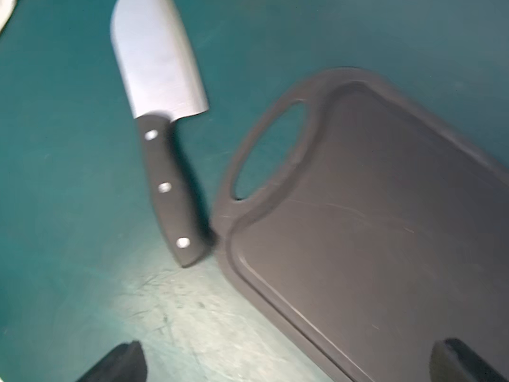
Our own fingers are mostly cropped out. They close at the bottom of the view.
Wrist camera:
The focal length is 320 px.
In the wrist camera view, aligning the jaws with the knife near <152, 49> takes a move of 13 cm left and 7 cm up.
Looking down the gripper's axis, the fingertips are behind the knife near <152, 49> by 26 cm.
The lateral move that lines the hand up with the black cutting board near <393, 245> is 9 cm right.
Moving straight along its axis, the tool tip reaches the level of the black cutting board near <393, 245> after 15 cm.
